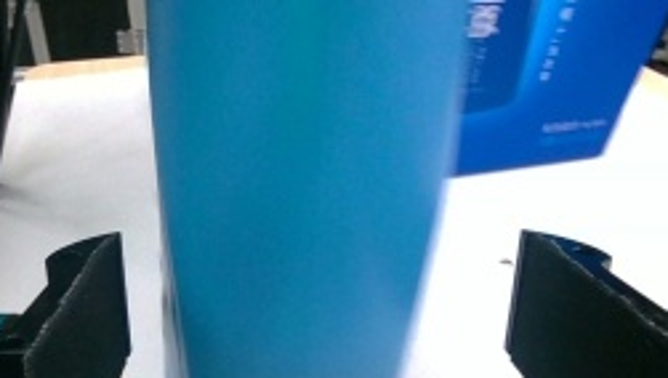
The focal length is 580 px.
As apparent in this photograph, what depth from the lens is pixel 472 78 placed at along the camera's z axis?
337 millimetres

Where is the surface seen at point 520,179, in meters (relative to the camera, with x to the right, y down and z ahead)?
(0.115, -0.005, 0.382)

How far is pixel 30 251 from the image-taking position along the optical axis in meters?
0.280

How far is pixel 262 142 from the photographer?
0.263ft

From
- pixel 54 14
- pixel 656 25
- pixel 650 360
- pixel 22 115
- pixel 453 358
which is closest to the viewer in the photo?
pixel 650 360

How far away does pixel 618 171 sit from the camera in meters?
0.402

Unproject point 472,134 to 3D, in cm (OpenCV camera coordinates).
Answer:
(8.1, -3.2, 36.2)

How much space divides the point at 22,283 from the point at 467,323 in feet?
0.692

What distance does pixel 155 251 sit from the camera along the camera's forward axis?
0.290m

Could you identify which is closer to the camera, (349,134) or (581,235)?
(349,134)

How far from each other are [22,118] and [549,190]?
361 mm

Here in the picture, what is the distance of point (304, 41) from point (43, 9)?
1778 mm

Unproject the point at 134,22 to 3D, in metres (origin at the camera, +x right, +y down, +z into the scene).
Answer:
(-0.584, -0.486, 1.665)

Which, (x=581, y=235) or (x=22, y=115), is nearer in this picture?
(x=581, y=235)

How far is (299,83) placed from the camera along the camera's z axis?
0.077 m

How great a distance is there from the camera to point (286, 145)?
0.083 metres

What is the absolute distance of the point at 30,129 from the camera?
0.388 meters

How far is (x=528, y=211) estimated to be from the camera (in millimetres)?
351

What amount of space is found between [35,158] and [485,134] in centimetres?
28.4

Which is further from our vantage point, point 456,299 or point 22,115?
point 22,115

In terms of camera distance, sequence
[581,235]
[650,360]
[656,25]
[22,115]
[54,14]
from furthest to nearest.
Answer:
[54,14], [22,115], [656,25], [581,235], [650,360]

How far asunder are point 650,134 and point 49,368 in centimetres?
47.1

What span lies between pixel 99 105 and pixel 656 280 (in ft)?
1.228
